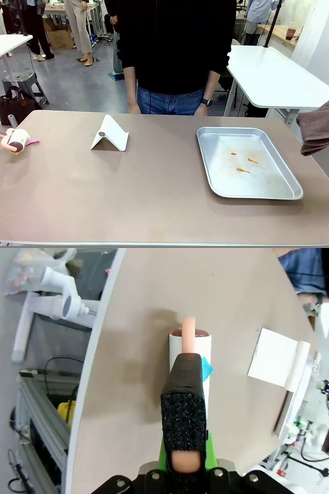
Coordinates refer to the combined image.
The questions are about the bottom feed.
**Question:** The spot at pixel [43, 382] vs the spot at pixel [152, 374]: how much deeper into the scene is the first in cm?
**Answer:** Around 61.6 cm

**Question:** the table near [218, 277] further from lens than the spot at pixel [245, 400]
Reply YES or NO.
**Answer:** NO

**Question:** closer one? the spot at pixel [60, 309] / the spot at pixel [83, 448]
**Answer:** The spot at pixel [83, 448]

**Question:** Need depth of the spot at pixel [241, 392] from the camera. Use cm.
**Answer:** Around 44.8 cm

